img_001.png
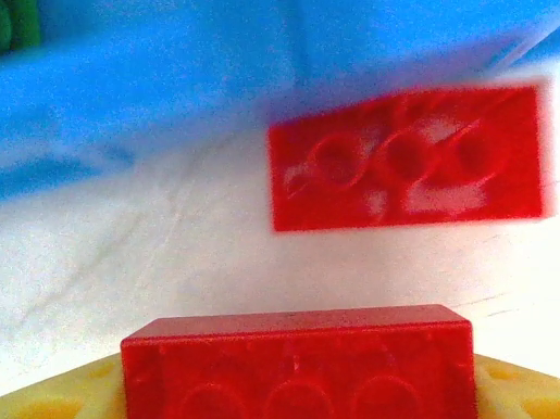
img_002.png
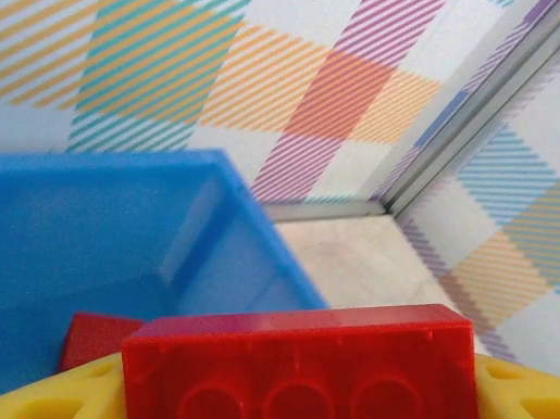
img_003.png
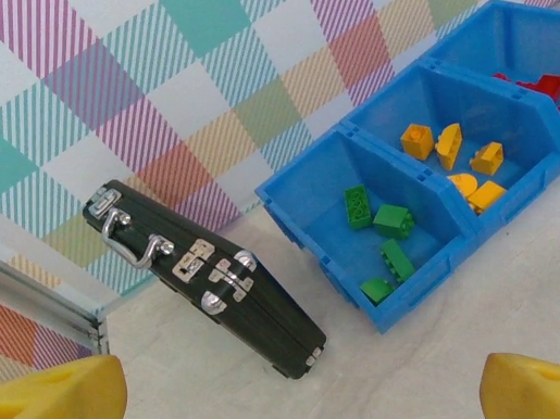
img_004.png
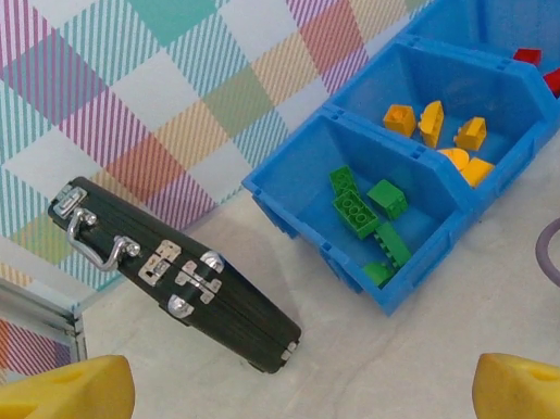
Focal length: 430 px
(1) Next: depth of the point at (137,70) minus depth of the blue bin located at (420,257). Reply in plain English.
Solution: From the viewpoint, the point at (137,70) is farther than the blue bin located at (420,257) by approximately 112 mm.
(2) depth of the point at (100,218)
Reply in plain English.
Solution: The point at (100,218) sits 469 mm from the camera.
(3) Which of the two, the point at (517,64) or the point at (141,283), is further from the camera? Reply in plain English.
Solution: Given the point at (517,64) and the point at (141,283), the farther one from the lens is the point at (517,64).
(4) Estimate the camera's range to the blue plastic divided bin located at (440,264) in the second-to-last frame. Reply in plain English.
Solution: The distance from the camera to the blue plastic divided bin located at (440,264) in the second-to-last frame is 465 mm.
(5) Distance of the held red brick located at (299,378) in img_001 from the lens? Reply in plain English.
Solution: From the look of it, the held red brick located at (299,378) in img_001 is 76 mm from the camera.
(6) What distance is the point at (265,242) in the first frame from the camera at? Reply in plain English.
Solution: The point at (265,242) in the first frame is at a depth of 121 mm.
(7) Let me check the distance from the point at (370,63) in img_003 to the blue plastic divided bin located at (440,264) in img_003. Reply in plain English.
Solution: The Euclidean distance from the point at (370,63) in img_003 to the blue plastic divided bin located at (440,264) in img_003 measures 374 mm.
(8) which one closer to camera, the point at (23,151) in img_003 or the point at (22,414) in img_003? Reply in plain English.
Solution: The point at (23,151) in img_003 and the point at (22,414) in img_003 differ in depth, and the closer of them is the point at (22,414) in img_003.
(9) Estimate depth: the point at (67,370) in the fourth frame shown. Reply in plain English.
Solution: The point at (67,370) in the fourth frame shown sits 84 mm from the camera.
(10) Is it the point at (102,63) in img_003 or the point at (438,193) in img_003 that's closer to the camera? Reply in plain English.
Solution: The point at (102,63) in img_003 and the point at (438,193) in img_003 differ in depth, and the closer of them is the point at (438,193) in img_003.
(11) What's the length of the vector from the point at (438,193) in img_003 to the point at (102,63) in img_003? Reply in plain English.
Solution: The distance of the point at (438,193) in img_003 from the point at (102,63) in img_003 is about 439 mm.
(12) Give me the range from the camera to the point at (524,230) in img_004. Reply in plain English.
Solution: Seen from the camera, the point at (524,230) in img_004 lies at a depth of 480 mm.
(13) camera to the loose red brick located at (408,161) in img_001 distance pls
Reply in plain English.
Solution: The estimated depth of the loose red brick located at (408,161) in img_001 from the camera is 97 mm.
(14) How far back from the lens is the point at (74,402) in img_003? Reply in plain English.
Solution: The point at (74,402) in img_003 appears at a camera distance of 75 mm.
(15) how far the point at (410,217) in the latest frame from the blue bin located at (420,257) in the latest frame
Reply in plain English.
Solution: The point at (410,217) in the latest frame and the blue bin located at (420,257) in the latest frame sit about 103 mm from each other.
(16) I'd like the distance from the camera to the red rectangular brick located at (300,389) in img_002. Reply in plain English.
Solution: The red rectangular brick located at (300,389) in img_002 appears at a camera distance of 74 mm.
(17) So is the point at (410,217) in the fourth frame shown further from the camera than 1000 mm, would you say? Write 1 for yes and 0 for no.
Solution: 0
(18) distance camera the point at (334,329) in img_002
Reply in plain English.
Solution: The depth of the point at (334,329) in img_002 is 75 mm.
